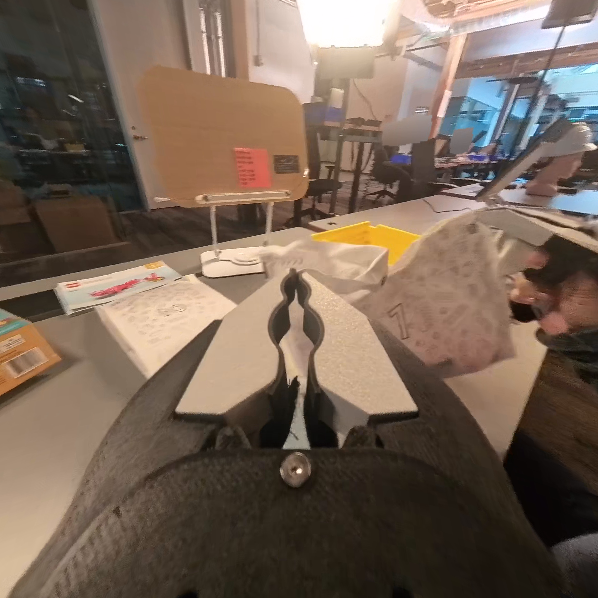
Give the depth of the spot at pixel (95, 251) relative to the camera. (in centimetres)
233.5
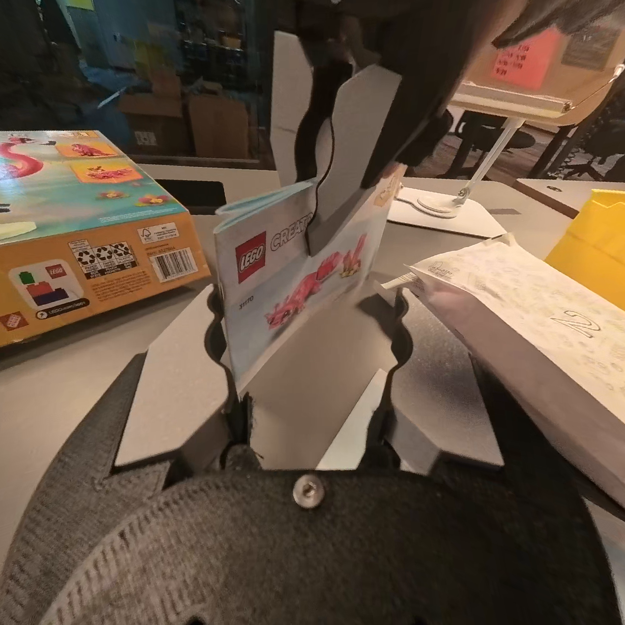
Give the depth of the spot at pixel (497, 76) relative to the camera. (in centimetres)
34.0
